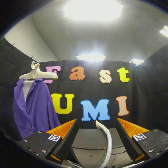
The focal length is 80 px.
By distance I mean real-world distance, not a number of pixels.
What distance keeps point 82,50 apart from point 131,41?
1826 millimetres

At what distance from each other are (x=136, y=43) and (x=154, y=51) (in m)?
0.904

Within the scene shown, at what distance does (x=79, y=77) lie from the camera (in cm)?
105.4

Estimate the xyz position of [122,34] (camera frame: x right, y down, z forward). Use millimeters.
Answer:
(987, -1643, 1509)

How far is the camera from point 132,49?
206.8cm

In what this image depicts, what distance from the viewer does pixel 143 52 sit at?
201.8 centimetres

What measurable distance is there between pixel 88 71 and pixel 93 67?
11.2 centimetres

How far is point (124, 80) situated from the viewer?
966 mm

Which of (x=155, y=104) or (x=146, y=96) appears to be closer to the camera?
(x=155, y=104)

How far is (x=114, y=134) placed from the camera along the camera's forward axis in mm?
384

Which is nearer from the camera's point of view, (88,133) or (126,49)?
(88,133)

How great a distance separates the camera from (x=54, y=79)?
475 mm

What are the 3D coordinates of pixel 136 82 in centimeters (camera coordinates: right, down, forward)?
(73.3, -3.6, 89.8)

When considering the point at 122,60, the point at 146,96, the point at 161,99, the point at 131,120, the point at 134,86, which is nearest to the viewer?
the point at 161,99

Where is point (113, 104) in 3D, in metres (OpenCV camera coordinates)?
(0.366, 0.293, 0.866)

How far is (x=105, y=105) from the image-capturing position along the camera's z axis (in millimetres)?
873

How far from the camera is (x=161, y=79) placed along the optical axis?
0.443m

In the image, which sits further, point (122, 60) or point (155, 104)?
point (122, 60)

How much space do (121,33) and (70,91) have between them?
215.4 centimetres

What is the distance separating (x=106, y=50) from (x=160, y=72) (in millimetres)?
2429

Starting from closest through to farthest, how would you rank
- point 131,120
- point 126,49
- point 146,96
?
point 146,96 < point 131,120 < point 126,49

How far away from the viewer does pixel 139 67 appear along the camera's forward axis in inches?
33.32

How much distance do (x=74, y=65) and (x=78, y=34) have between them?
4.906 ft
